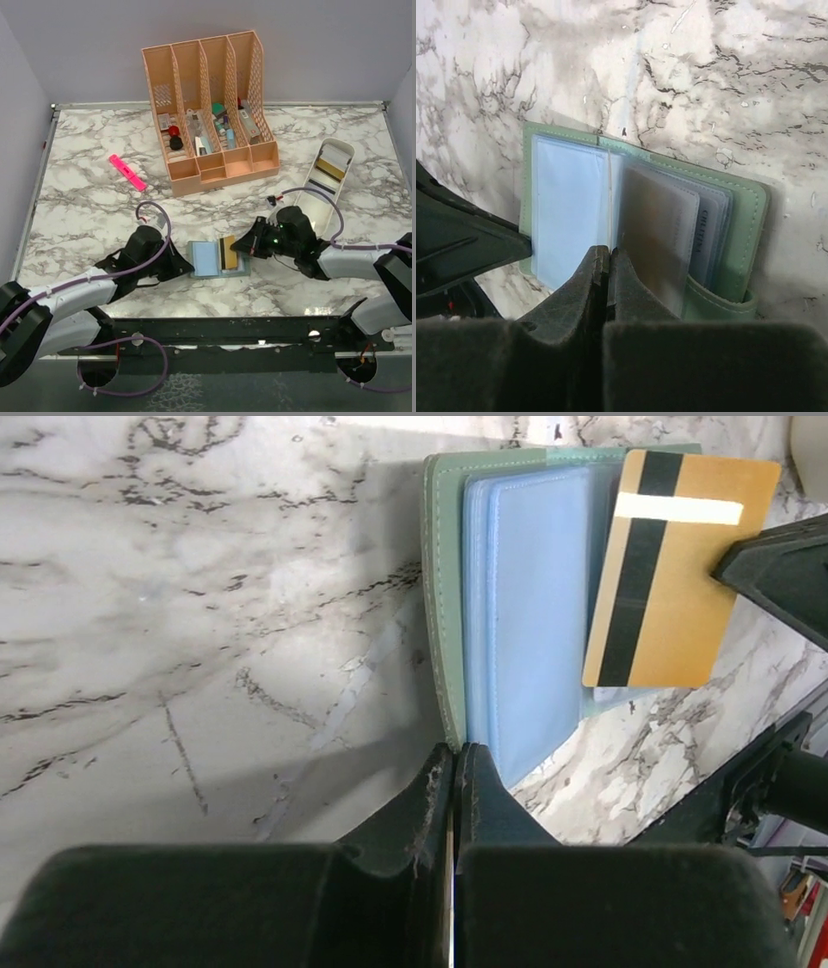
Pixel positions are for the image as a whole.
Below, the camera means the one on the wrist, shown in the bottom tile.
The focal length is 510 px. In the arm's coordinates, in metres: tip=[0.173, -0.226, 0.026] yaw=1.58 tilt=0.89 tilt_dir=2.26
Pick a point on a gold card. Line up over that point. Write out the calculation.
Gold card: pixel (667, 566)
Where the gripper would land: (426, 737)
Offset right in the image ≈ 0.081 m
Offset up in the image ≈ 0.048 m
Image right, in the arm's axes = (cos(yaw), sin(yaw)) = (cos(1.58), sin(1.58)) = (-0.009, 1.000)
Image up, in the arm's axes = (-sin(yaw), cos(yaw)) = (-1.000, -0.009)
Move = offset right × image right + offset up × image up = 0.081 × (-0.009, 1.000) + 0.048 × (-1.000, -0.009) = (-0.049, 0.081) m
Goal = tip + move = (0.173, -0.226) + (-0.049, 0.081) = (0.124, -0.145) m
Length of the move = √((-0.049)² + 0.081²) = 0.095 m
Lined up before the move (within 0.02 m)? 0.095 ≥ 0.02, so no
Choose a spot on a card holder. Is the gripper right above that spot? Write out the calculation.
Card holder: pixel (442, 602)
Where the gripper would land: (426, 737)
Offset right in the image ≈ -0.009 m (measured parallel to the ground, though from here the point appears right of the landing spot)
Offset up in the image ≈ 0.046 m
Image right, in the arm's axes = (cos(yaw), sin(yaw)) = (cos(1.58), sin(1.58)) = (-0.009, 1.000)
Image up, in the arm's axes = (-sin(yaw), cos(yaw)) = (-1.000, -0.009)
Move = offset right × image right + offset up × image up = -0.009 × (-0.009, 1.000) + 0.046 × (-1.000, -0.009) = (-0.046, -0.009) m
Goal = tip + move = (0.173, -0.226) + (-0.046, -0.009) = (0.127, -0.235) m
Length of the move = √((-0.046)² + (-0.009)²) = 0.047 m
Lined up (within 0.02 m)? 0.047 ≥ 0.02, so no
